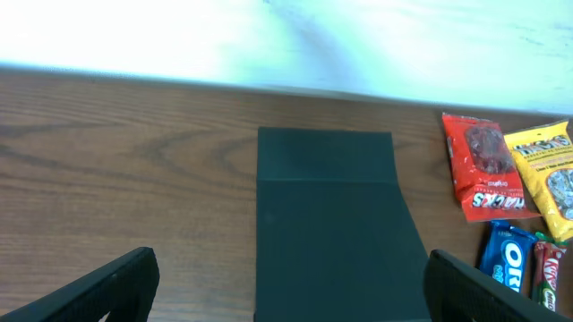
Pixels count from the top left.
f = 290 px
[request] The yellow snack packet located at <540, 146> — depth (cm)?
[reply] 44.9 cm
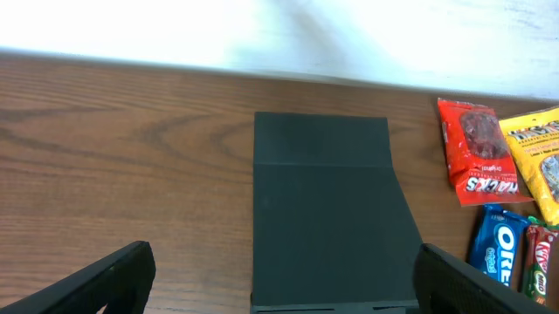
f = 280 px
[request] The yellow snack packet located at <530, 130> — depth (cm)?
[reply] 44.1 cm
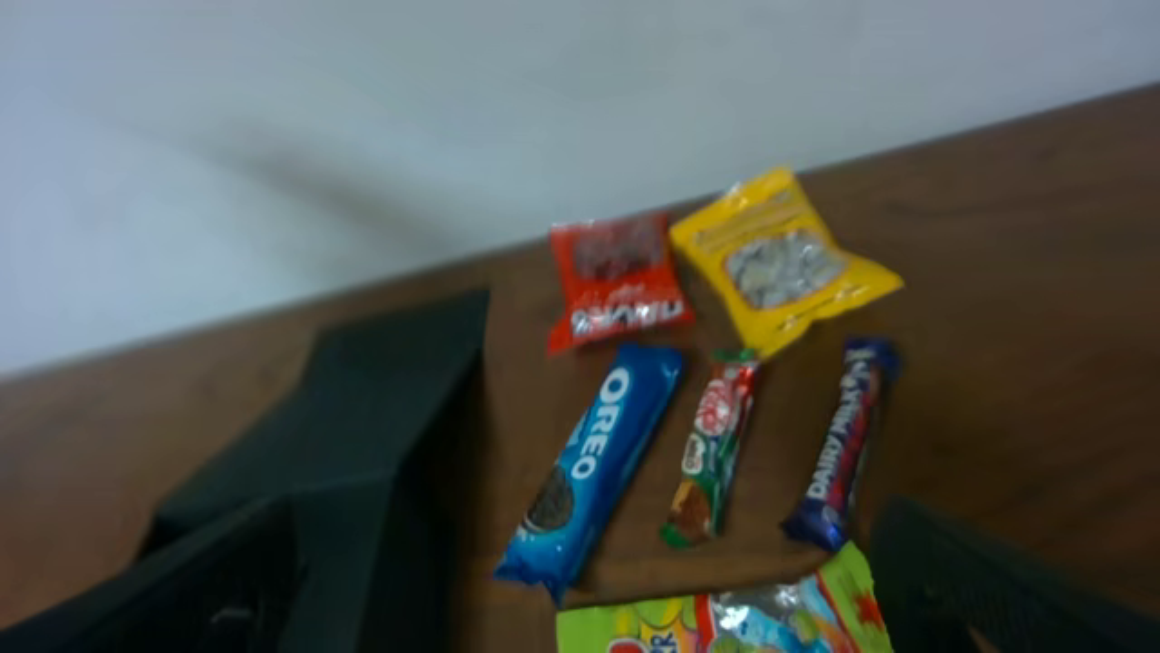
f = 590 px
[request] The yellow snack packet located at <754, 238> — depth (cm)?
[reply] 46.1 cm
